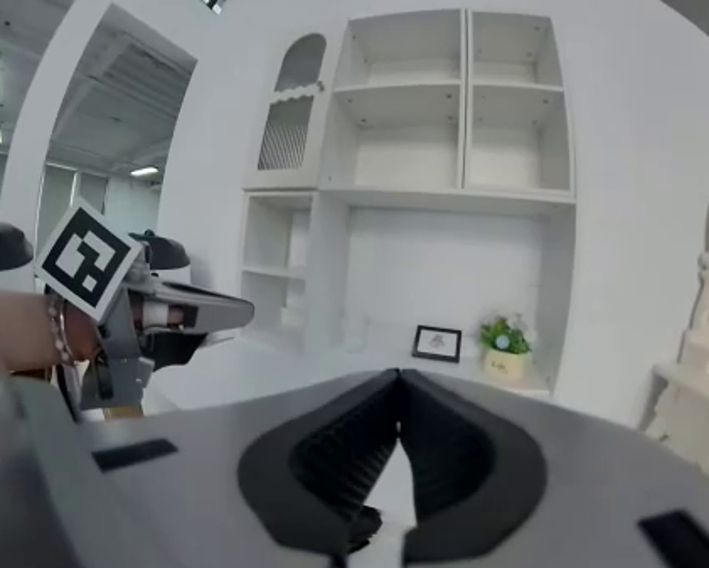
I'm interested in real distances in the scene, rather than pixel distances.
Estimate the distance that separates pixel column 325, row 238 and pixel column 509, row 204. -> 0.543 m.
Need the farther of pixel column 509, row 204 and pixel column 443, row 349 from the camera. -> Pixel column 443, row 349.
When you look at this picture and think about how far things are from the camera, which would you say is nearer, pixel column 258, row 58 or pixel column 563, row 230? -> Pixel column 563, row 230.
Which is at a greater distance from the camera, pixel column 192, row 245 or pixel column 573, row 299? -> Pixel column 192, row 245.
